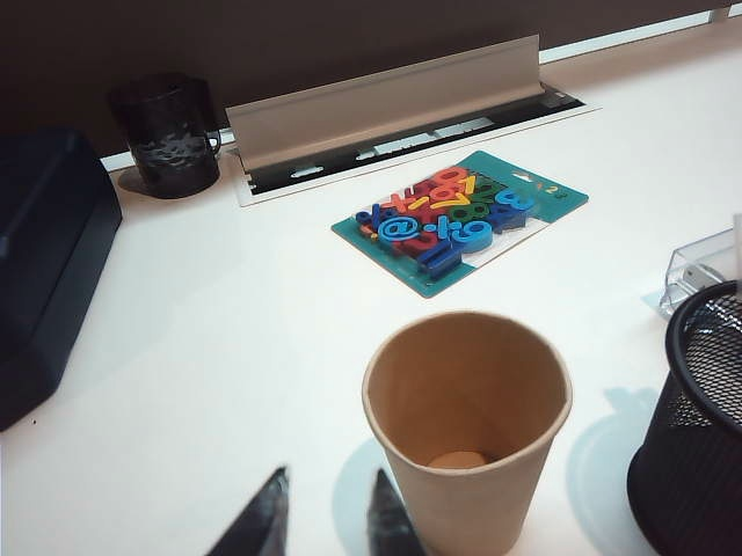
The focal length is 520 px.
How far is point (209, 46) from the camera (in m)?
0.532
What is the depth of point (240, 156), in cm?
57.4
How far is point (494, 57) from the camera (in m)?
0.606
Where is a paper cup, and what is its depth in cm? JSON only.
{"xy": [467, 390], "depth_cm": 24.1}
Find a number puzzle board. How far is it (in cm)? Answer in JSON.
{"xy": [442, 226], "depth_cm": 41.2}
